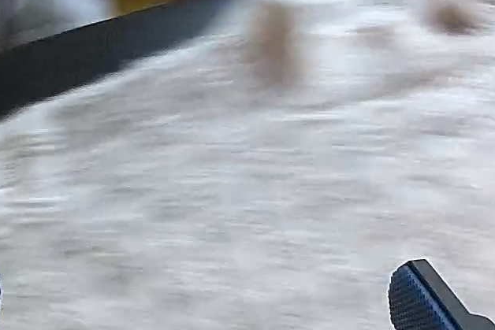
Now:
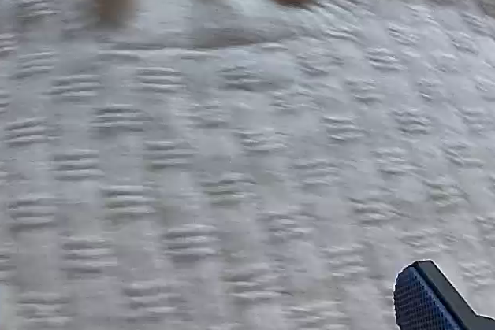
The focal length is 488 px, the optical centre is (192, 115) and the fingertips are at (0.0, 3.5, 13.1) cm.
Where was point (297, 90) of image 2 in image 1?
[480, 122]
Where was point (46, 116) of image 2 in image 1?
[236, 201]
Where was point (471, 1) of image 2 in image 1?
out of view
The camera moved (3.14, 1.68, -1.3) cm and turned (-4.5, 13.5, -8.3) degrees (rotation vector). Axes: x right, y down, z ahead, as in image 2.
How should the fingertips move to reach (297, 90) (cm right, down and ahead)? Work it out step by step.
Same point in image 1: (480, 122)
Lens distortion: too large to triangulate
Depth ≈ 21.3 cm
Right of the camera = (x − centre x) × depth ÷ focal length = (297 − 192) × 21.3 ÷ 488 = 4.6 cm
Down from the camera = (y − centre y) × depth ÷ focal length = (90 − 115) × 21.3 ÷ 488 = -1.1 cm
From the fingertips = (right, down, depth) − fingertips = (4.6, -1.1, 21.3) − (0.0, 3.5, 13.1) = (4.6, -4.6, 8.2) cm
Between the fingers? no
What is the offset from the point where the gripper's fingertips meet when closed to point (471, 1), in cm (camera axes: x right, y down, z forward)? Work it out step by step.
Same point in image 1: out of view, so can't triangulate
Depth ≈ 26.4 cm
Right of the camera ≈ 17.5 cm
Down from the camera ≈ -7.2 cm
From the fingertips = (right, down, depth) − fingertips = (17.5, -7.2, 26.4) − (0.0, 3.5, 13.1) = (17.5, -10.7, 13.3) cm
Between the fingers? no
